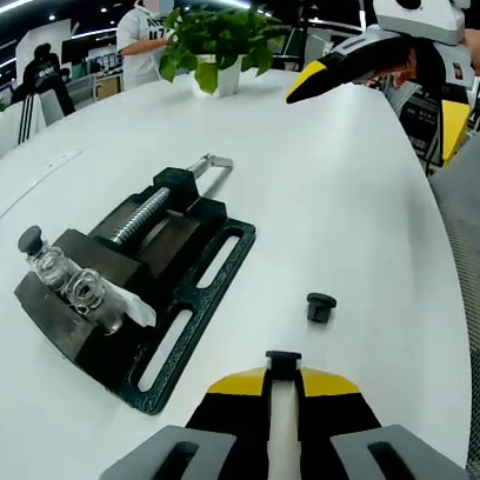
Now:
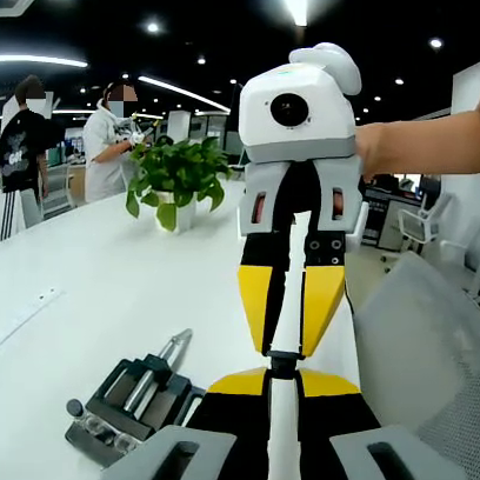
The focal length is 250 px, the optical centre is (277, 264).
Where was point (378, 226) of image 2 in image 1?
[427, 137]
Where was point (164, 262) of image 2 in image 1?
[201, 116]
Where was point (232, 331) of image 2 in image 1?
[285, 169]
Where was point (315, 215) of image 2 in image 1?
moved
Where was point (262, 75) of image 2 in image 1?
out of view
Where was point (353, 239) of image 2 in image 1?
moved
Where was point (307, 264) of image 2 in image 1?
moved
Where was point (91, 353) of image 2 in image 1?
[95, 198]
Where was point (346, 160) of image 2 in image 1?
moved
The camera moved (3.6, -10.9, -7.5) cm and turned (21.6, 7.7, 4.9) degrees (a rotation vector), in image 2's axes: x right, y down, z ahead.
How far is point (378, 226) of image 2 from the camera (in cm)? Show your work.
In image 1: (427, 137)
Lens distortion: too large to triangulate
Depth by eye ~ 272.3 cm
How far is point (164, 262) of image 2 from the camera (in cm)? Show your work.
In image 1: (201, 116)
Lens distortion: too large to triangulate
Depth by eye ~ 55.7 cm
